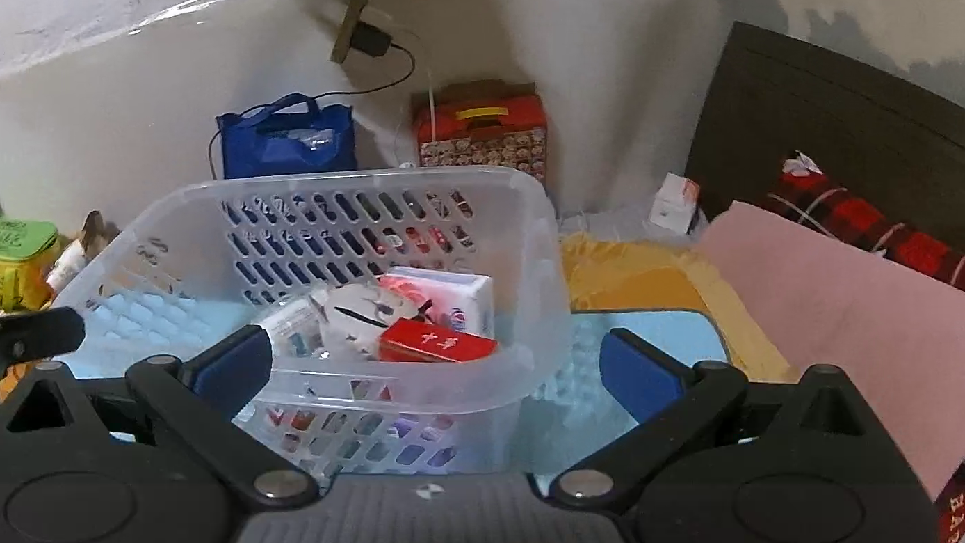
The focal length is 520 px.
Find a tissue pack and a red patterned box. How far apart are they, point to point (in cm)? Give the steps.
Tissue pack: at (444, 294), depth ≈ 33.6 cm
Red patterned box: at (482, 130), depth ≈ 101.0 cm
Difference in the image plane ≈ 22.5 cm
Depth difference = 101.0 - 33.6 = 67.4 cm
Total distance = √(difference in the image plane² + depth difference²) = √(22.5² + 67.4²) = 71.1 cm
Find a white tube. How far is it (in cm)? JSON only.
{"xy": [298, 321], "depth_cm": 34.7}
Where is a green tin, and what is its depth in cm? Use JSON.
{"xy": [6, 248], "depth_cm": 83.7}
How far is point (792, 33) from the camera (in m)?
0.866
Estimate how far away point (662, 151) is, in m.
1.170
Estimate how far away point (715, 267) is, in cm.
73.7
